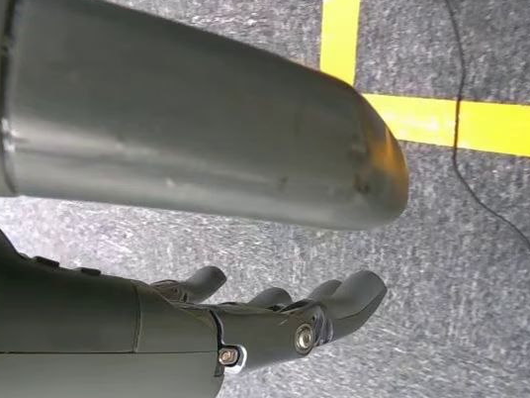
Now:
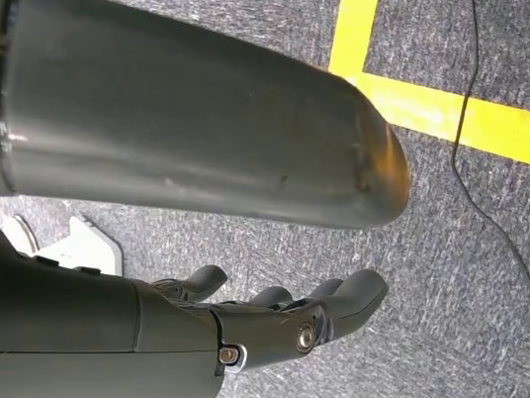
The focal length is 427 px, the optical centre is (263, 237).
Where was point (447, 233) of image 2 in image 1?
[461, 238]
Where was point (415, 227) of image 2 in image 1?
[428, 237]
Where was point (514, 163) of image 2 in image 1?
[518, 159]
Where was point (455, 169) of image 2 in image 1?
[459, 173]
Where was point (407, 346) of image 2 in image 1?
[438, 361]
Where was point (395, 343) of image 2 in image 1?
[424, 360]
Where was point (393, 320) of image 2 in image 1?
[419, 336]
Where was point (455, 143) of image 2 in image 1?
[454, 147]
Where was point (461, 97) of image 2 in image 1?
[453, 102]
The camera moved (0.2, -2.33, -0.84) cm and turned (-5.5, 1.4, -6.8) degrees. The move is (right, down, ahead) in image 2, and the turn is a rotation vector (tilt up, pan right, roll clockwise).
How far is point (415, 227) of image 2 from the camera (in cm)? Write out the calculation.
In image 1: (428, 237)
Lens distortion: small
Without the rotation = (428, 237) rotated by (5.5, -1.4, 6.8) degrees = (418, 215)
Disparity in y = 215 - 227 = -12 px
Pixels from centre = 215 - 237 = -22 px
Depth = (focal length * move down - pixels from centre * move ahead) / disparity = (427 * (-2.33) - (-22) * (-0.84)) / (-12) = (-994.91 - 18.48) / (-12) = -1013.39 / (-12) = 84.4 cm
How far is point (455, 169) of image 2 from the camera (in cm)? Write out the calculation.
In image 1: (459, 173)
Lens distortion: small
Without the rotation = (459, 173) rotated by (5.5, -1.4, 6.8) degrees = (458, 155)
Disparity in y = 155 - 169 = -14 px
Pixels from centre = 155 - 237 = -82 px
Depth = (focal length * move down - pixels from centre * move ahead) / disparity = (427 * (-2.33) - (-82) * (-0.84)) / (-14) = (-994.91 - 68.88) / (-14) = -1063.79 / (-14) = 76.0 cm
